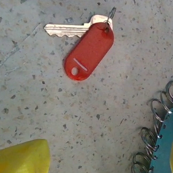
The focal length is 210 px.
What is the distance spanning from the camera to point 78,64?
14.7 cm

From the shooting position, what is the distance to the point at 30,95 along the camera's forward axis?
0.448ft

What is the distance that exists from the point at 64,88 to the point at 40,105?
0.064 feet

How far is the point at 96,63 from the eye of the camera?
15.3 centimetres

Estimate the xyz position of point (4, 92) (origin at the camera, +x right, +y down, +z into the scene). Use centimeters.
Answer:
(-4.9, 0.3, 12.9)

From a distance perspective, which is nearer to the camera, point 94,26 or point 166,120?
point 94,26

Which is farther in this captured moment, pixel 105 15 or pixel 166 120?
pixel 166 120

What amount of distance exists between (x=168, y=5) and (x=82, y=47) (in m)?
0.104

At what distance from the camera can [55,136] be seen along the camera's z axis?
0.149m

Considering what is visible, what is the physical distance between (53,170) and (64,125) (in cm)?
3.2

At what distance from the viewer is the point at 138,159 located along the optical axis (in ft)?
0.627

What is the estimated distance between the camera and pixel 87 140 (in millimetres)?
162

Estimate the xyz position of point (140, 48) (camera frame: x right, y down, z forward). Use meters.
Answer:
(0.047, -0.033, 0.176)

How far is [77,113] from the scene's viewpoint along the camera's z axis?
0.155 m

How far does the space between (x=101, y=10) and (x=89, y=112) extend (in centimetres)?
7.8

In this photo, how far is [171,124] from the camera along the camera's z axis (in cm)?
19.6

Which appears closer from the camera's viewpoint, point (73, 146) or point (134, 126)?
point (73, 146)
